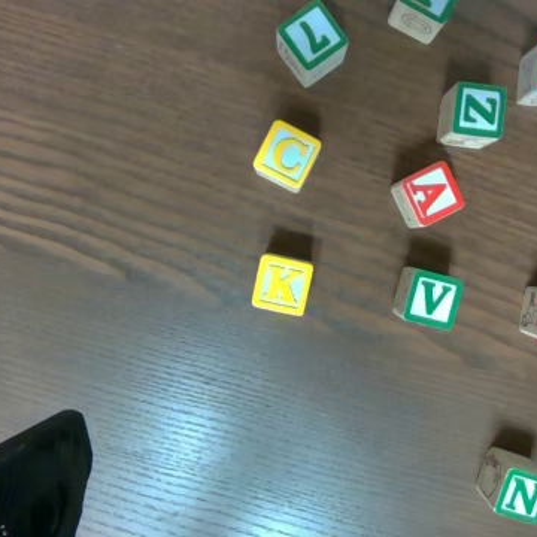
Query: Would turning the camera right swing it toward or away from the small wooden cube at column 513, row 482?
A. toward
B. away from
Result: A
Query: Suppose the red-lettered cube at column 427, row 194 and the yellow block at column 284, row 275 swapped spots. In the image, which side of the yellow block at column 284, row 275 would the red-lettered cube at column 427, row 194 then be on: left or right?
A. right
B. left
Result: B
Query: If the aim is to nudge the red-lettered cube at column 427, row 194 so it ends up nearer the yellow cube at column 288, row 154, should the gripper contact the red-lettered cube at column 427, row 194 on its left or right side from the camera's perspective?
A. left
B. right
Result: B
Query: If the yellow block at column 284, row 275 and the small wooden cube at column 513, row 482 swapped places, which one would move leftward in the picture, the yellow block at column 284, row 275 or the small wooden cube at column 513, row 482?
A. the yellow block
B. the small wooden cube
Result: B
